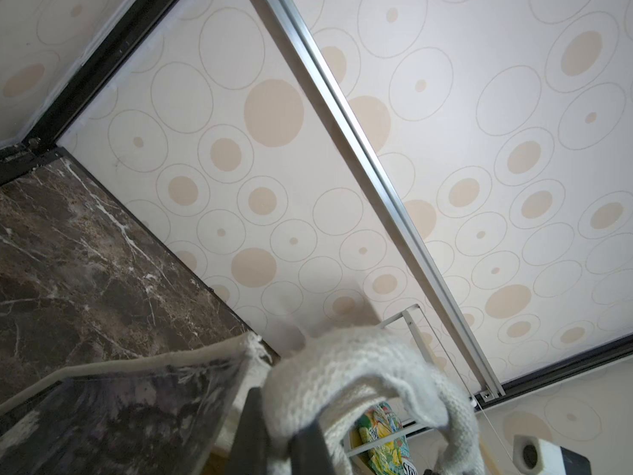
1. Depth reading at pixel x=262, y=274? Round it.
26 inches
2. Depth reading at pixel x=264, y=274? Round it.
26 inches
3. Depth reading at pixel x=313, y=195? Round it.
23 inches
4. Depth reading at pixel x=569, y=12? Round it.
19 inches
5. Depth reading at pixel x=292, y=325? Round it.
30 inches
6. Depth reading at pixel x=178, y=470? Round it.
3 inches
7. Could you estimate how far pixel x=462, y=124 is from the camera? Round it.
22 inches
